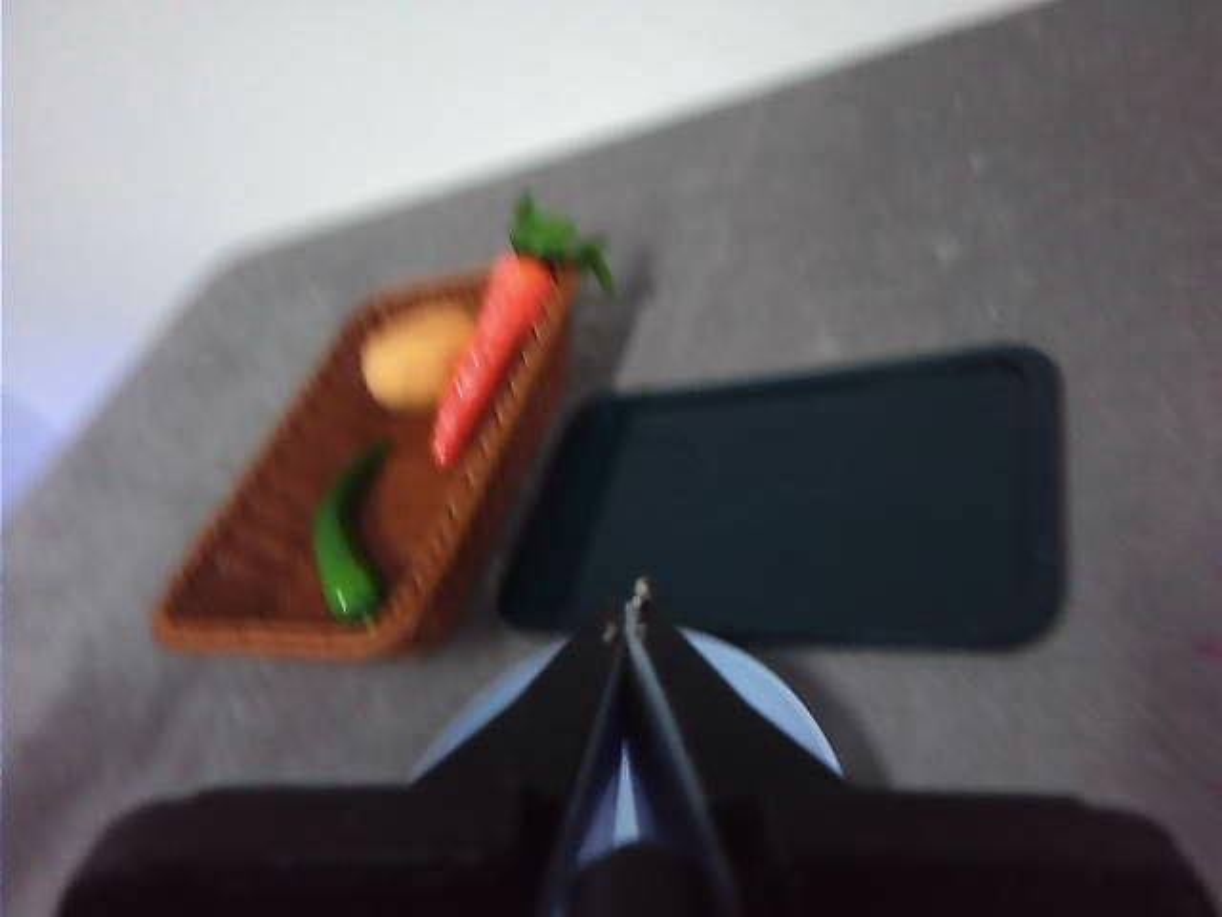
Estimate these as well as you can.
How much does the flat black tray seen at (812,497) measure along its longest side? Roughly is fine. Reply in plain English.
11 inches, roughly.

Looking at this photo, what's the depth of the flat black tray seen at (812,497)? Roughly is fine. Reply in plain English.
It's 16 inches away.

